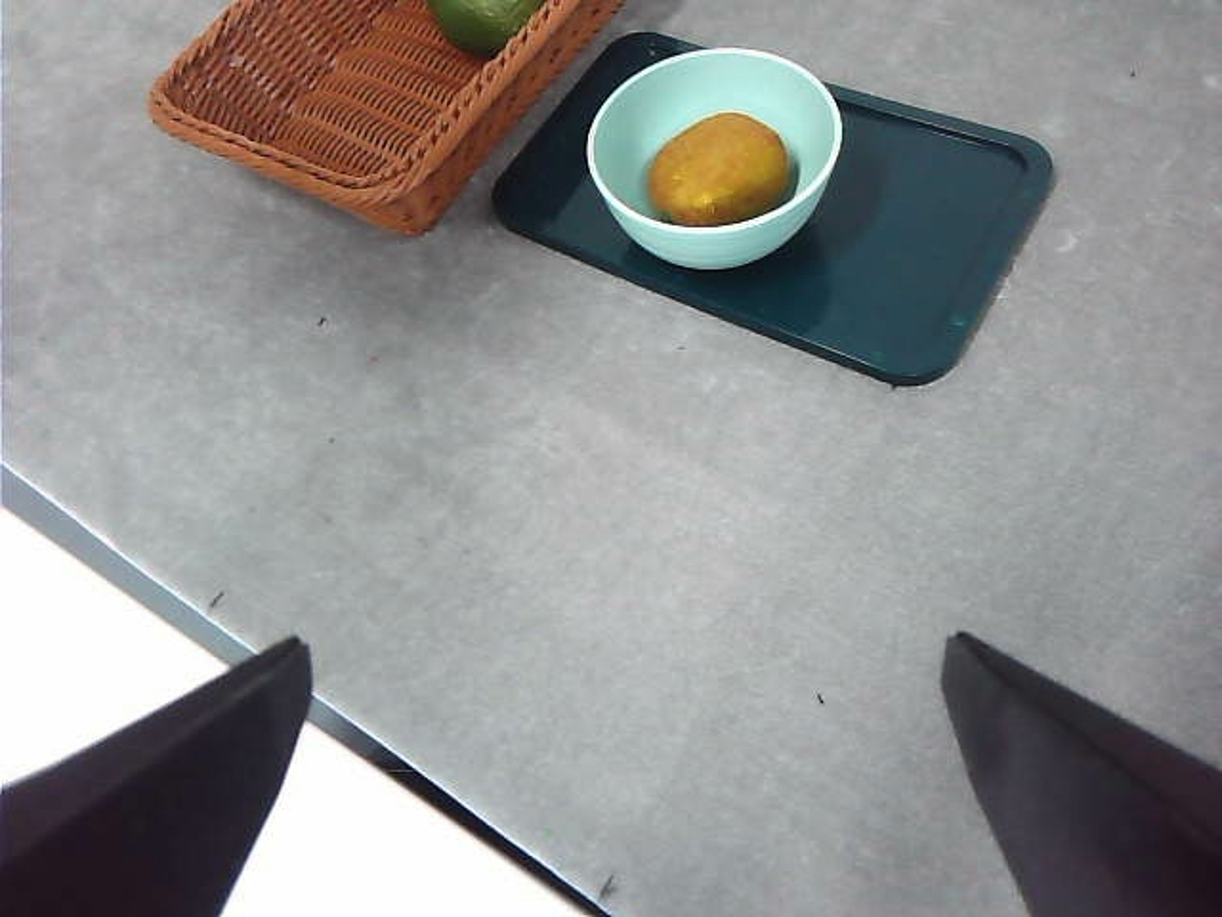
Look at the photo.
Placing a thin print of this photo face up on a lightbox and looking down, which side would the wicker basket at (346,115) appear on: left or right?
left

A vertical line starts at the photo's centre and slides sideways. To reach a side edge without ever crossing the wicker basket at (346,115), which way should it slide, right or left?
right

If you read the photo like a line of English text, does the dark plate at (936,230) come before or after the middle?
after

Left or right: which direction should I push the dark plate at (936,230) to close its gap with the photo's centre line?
left

